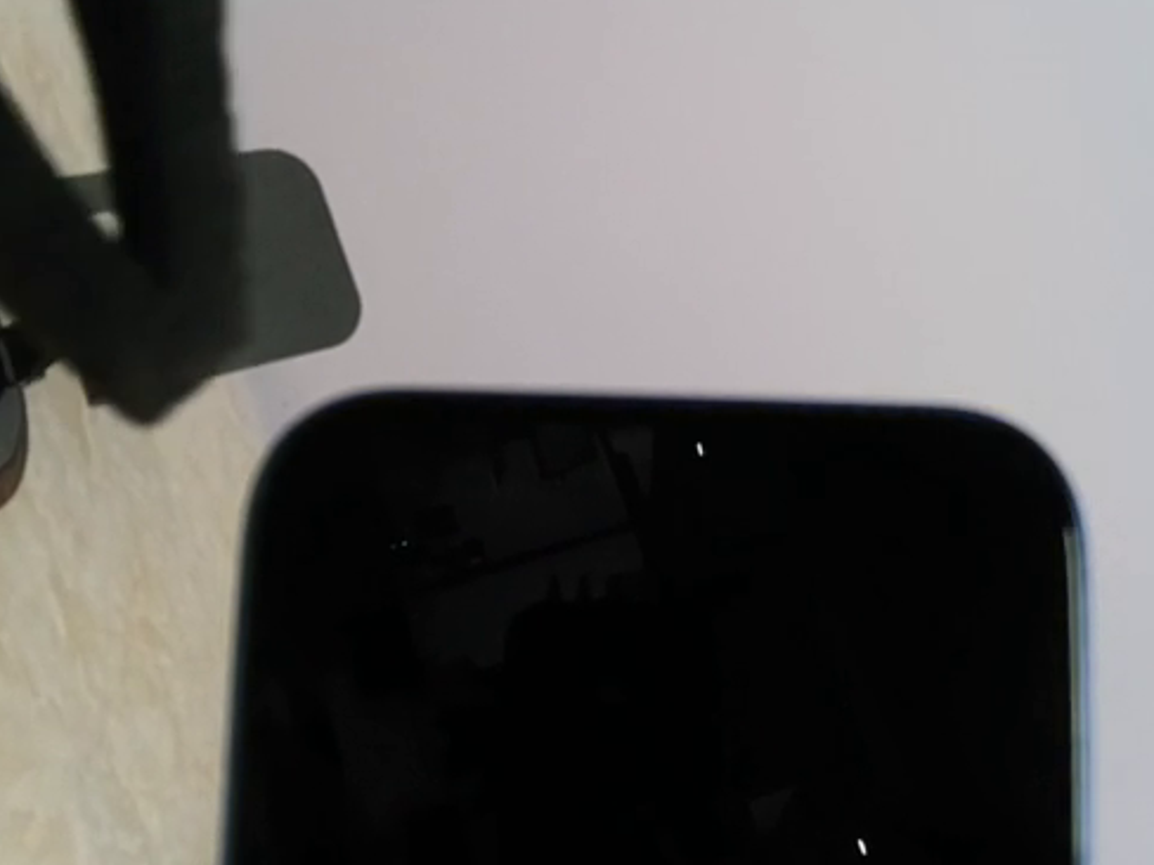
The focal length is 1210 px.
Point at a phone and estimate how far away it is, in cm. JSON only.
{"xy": [632, 693], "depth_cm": 9.2}
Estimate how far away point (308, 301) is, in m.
0.364
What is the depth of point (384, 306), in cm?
68.6
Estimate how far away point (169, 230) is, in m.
0.108
